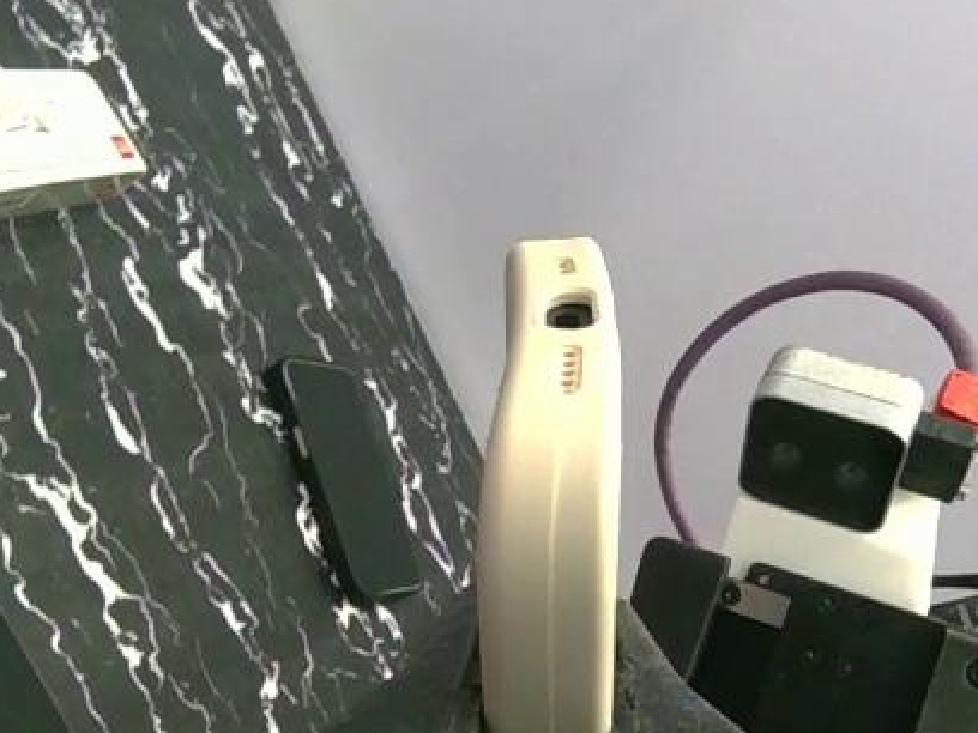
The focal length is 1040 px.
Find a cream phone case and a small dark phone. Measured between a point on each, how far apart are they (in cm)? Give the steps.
Cream phone case: at (554, 506), depth ≈ 9.5 cm
Small dark phone: at (348, 480), depth ≈ 60.9 cm
Difference in the image plane ≈ 12.6 cm
Depth difference = 60.9 - 9.5 = 51.4 cm
Total distance = √(difference in the image plane² + depth difference²) = √(12.6² + 51.4²) = 52.9 cm
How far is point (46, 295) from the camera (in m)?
0.468
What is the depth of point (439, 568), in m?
0.682
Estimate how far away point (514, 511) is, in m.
0.095
